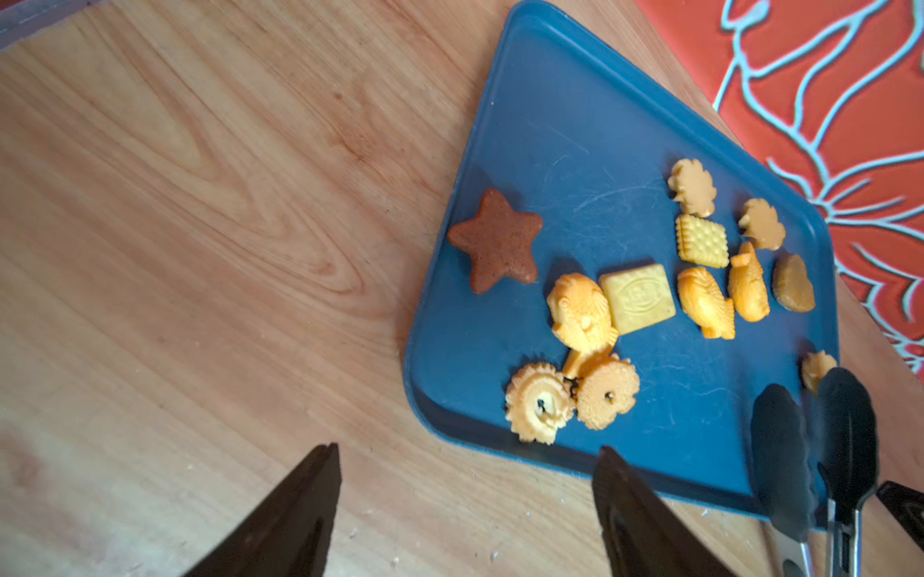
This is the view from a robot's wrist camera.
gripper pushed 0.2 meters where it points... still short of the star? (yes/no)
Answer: no
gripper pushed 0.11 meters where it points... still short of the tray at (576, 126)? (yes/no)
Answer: yes
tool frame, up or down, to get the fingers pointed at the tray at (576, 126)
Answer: up
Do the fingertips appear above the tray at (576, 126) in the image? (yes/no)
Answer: no
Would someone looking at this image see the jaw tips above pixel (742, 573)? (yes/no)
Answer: yes
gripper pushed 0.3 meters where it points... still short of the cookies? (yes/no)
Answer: no
